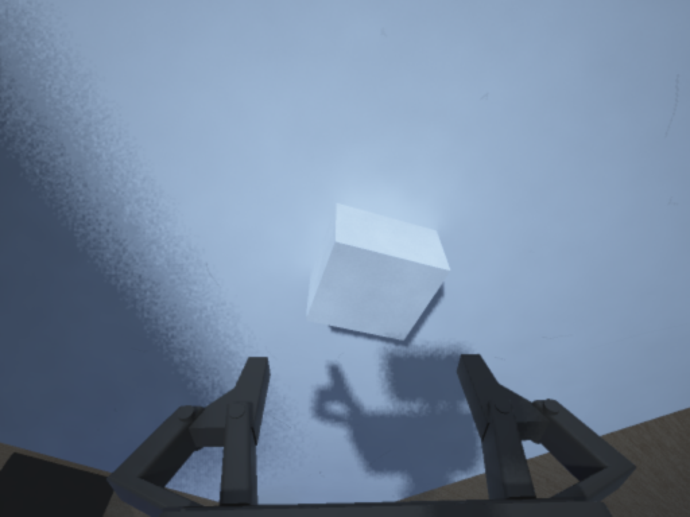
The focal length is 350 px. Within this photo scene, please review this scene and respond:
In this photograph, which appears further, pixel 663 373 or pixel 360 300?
pixel 663 373

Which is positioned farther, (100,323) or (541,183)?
(100,323)

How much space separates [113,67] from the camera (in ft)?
0.424

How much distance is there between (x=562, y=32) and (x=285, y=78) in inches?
3.88

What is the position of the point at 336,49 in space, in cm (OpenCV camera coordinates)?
(-0.3, -7.4, 12.5)

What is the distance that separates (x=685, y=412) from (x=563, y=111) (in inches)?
95.69

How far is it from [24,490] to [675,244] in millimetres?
2954

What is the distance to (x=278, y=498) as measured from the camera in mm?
417

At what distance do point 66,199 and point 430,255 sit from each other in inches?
6.63

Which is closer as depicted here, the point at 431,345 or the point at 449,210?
the point at 449,210

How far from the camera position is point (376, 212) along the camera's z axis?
168mm

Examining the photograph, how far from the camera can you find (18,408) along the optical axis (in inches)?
11.15

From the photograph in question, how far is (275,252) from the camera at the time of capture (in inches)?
7.22

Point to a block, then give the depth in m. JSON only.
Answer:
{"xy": [375, 273], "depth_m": 0.153}

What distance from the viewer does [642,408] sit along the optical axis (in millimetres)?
286

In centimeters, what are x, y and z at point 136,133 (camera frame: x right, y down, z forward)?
(-8.5, -5.1, 14.4)

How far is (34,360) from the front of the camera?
0.242 meters

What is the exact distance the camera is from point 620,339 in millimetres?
230
